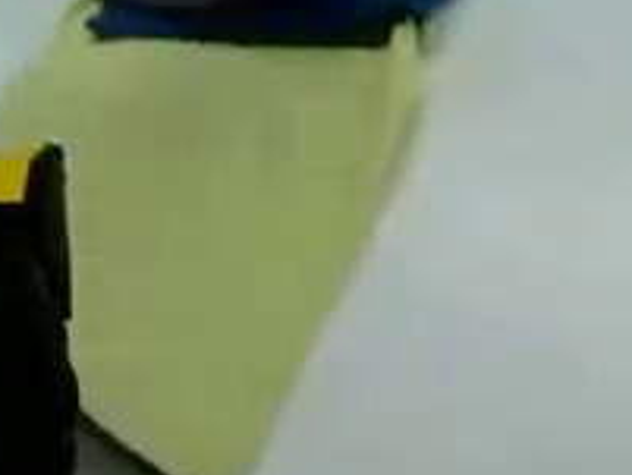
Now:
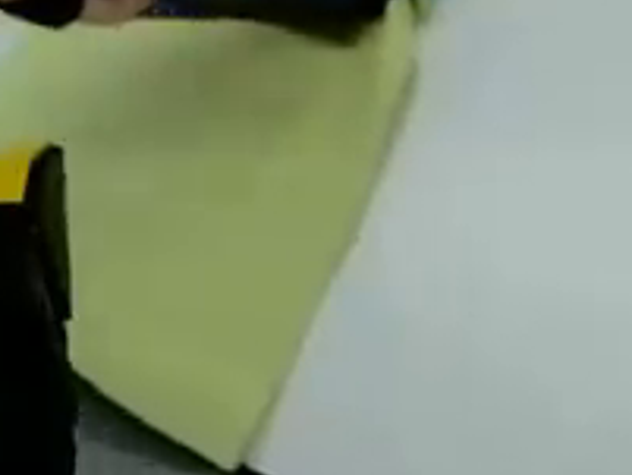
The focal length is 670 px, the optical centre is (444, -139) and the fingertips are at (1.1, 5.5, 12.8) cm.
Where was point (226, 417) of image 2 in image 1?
[218, 447]
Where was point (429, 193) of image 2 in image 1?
[433, 228]
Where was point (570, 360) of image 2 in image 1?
[572, 402]
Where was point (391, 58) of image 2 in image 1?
[397, 87]
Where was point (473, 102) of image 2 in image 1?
[480, 127]
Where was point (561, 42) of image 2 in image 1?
[573, 73]
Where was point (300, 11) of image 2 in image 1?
[306, 35]
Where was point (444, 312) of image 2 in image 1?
[445, 350]
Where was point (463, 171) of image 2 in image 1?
[469, 207]
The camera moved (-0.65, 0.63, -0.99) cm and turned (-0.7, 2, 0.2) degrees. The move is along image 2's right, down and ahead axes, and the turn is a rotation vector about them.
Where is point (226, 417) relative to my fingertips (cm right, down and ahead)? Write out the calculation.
In image 1: (218, 447)
Lens distortion: too large to triangulate
Estimated depth ≈ 17.3 cm
Right of the camera ≈ -8.1 cm
Down from the camera ≈ 20.6 cm
From the fingertips = (right, down, depth) - fingertips = (-8.1, 20.6, 17.3) - (1.1, 5.5, 12.8) = (-9.2, 15.1, 4.5) cm
Is that point where the fingertips would close? no
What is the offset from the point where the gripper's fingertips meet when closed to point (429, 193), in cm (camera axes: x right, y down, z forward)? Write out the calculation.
In image 1: (433, 228)
Lens distortion: too large to triangulate
Estimated depth ≈ 24.3 cm
Right of the camera ≈ -0.6 cm
Down from the camera ≈ 13.2 cm
From the fingertips = (right, down, depth) - fingertips = (-0.6, 13.2, 24.3) - (1.1, 5.5, 12.8) = (-1.7, 7.7, 11.5) cm
Is that point where the fingertips would close? no
